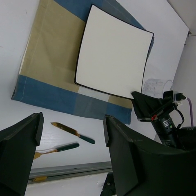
Input: Tell me which way, left or right, the TCP should go for the plate near (113, 50).
Output: right
Input: Determine if the end effector, advanced 22 inches along its pointing direction, would still be short of the plate near (113, 50).
Output: Nope.
